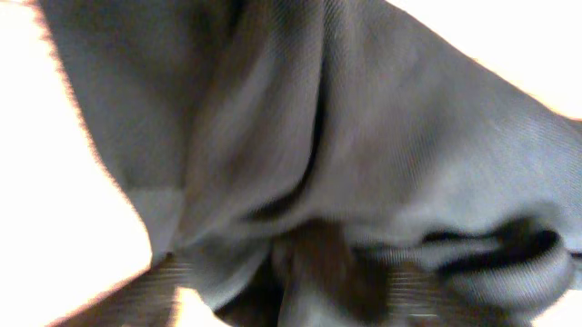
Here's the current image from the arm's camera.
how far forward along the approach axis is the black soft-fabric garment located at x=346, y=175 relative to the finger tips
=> 21 millimetres
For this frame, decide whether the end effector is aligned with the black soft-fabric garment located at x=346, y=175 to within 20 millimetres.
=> nope
